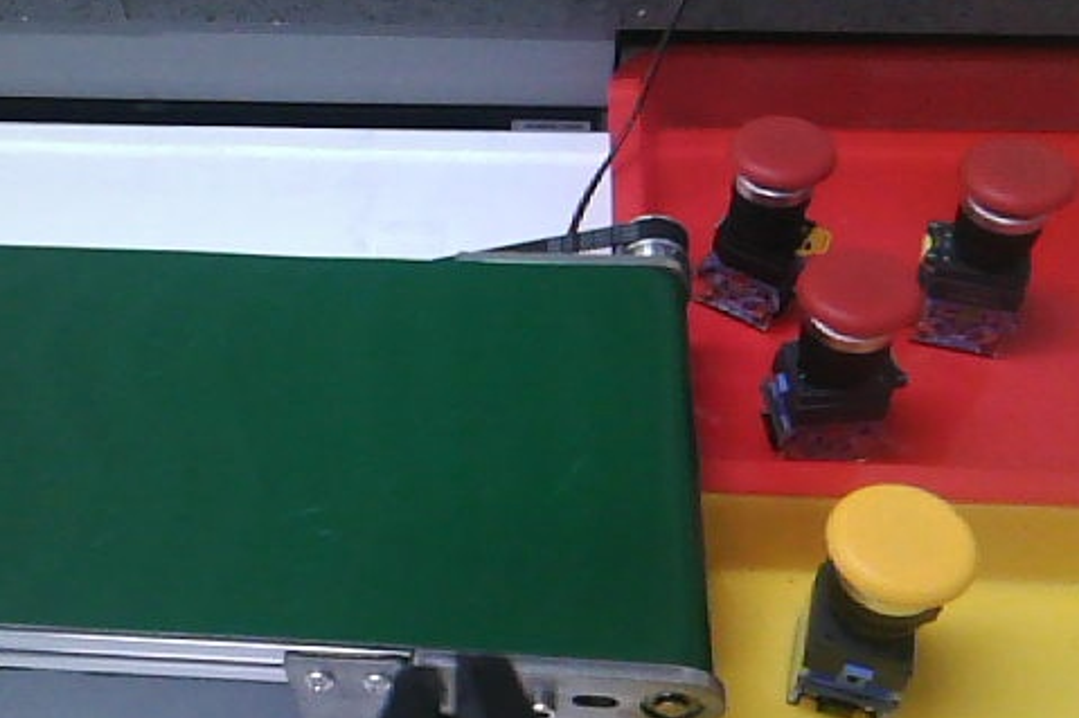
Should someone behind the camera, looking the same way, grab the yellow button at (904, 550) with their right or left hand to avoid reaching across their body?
Right.
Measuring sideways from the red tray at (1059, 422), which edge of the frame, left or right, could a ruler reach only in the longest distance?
Left.
